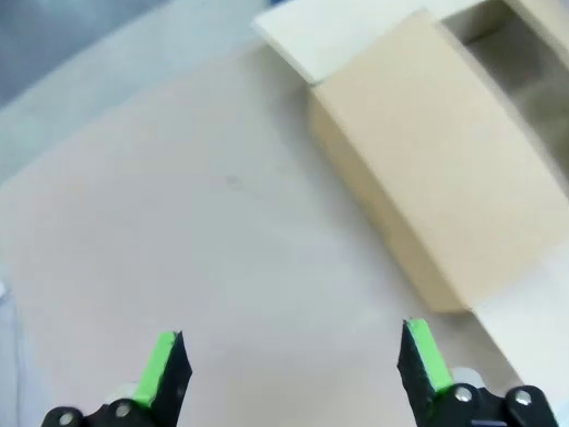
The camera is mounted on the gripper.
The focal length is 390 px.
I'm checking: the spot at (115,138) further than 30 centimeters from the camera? yes
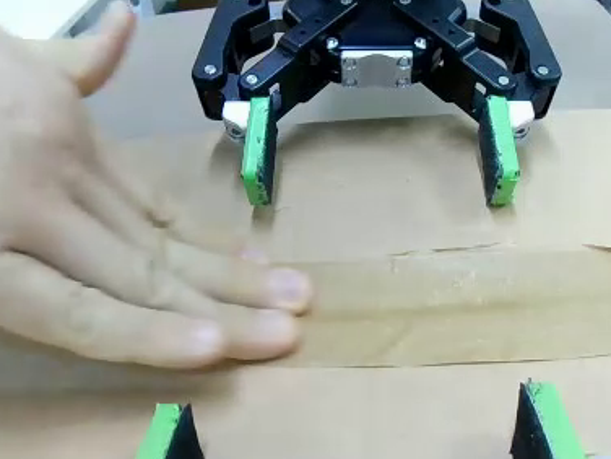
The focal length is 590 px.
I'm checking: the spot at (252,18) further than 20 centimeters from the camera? yes
